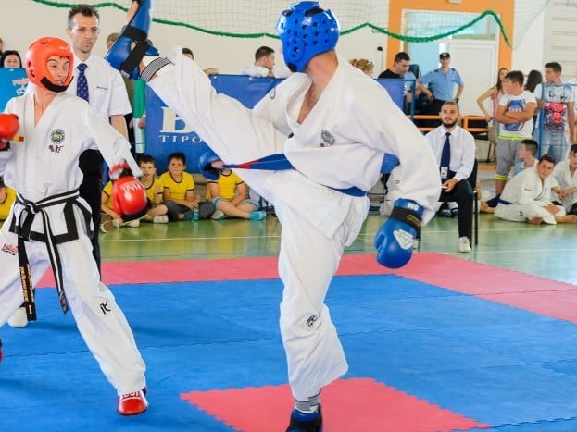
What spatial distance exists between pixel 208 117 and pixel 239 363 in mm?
1738

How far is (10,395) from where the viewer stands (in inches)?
176

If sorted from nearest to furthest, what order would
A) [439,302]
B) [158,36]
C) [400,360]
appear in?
[400,360]
[439,302]
[158,36]

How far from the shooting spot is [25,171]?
172 inches

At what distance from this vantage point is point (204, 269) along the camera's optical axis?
805 cm

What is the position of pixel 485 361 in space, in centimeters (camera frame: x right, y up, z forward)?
(109, -81, 544)

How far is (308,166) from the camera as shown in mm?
3861

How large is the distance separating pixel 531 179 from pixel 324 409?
27.8ft

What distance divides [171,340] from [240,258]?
3101 mm

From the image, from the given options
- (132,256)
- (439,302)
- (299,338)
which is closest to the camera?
(299,338)

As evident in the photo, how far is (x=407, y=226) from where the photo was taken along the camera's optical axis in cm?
375

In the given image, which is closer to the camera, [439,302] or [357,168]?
[357,168]

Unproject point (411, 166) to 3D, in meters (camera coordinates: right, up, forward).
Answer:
(0.47, 0.19, 3.74)

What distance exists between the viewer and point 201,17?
13.8 metres

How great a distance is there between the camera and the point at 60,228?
14.1 ft

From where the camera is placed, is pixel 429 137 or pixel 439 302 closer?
pixel 439 302

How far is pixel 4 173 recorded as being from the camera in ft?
14.7

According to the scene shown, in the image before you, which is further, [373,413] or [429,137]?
[429,137]

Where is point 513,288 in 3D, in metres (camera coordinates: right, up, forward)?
(1.77, -0.57, 7.71)

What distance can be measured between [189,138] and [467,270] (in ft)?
13.4

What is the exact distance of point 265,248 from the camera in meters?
9.44

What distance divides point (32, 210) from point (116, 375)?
2.75 feet

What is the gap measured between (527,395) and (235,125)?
6.73 ft
